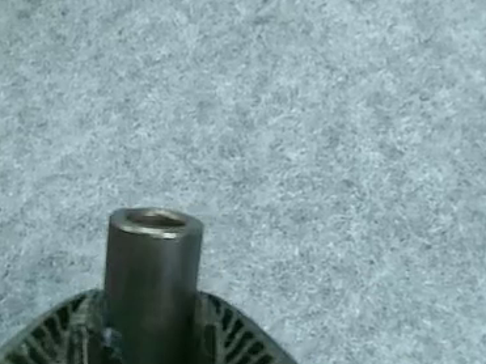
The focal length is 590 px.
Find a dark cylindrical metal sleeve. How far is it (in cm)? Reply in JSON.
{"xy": [153, 253], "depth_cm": 11.4}
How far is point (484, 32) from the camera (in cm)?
22.1
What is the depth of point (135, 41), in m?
0.239
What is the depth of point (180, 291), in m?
0.118
